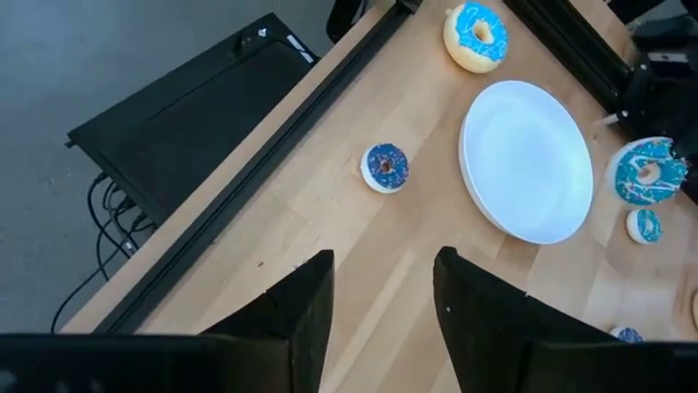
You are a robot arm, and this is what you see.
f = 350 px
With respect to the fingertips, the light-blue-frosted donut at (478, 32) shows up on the right side of the frame.
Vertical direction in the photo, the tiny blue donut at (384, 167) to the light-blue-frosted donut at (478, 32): up.
